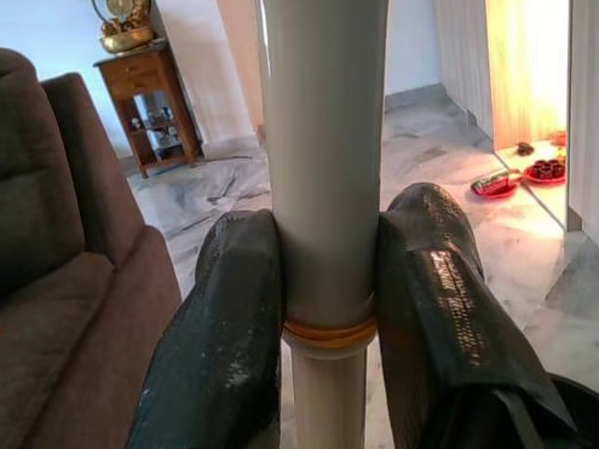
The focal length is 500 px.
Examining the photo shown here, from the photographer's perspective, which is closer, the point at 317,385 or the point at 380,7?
the point at 380,7

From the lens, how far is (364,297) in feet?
0.315

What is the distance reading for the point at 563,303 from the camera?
127.0 cm

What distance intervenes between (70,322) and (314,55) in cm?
85.3

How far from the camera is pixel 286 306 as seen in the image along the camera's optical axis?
95mm

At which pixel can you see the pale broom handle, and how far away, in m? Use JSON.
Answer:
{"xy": [323, 95], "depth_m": 0.076}

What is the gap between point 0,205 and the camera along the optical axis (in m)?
0.824

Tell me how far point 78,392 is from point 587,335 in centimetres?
109.4

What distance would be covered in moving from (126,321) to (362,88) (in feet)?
3.135

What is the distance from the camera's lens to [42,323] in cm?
79.3

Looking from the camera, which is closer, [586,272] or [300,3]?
[300,3]

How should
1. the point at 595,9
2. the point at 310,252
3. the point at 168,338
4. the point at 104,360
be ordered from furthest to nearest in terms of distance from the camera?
1. the point at 595,9
2. the point at 104,360
3. the point at 310,252
4. the point at 168,338

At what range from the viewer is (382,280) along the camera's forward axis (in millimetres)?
89

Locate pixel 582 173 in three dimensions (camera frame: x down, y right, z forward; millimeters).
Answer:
(-141, 779, 1355)

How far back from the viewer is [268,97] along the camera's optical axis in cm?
8.1

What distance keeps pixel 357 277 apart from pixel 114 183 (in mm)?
1002

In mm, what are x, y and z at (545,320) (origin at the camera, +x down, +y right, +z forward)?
(236, 609, 1236)

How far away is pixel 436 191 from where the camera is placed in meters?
0.111
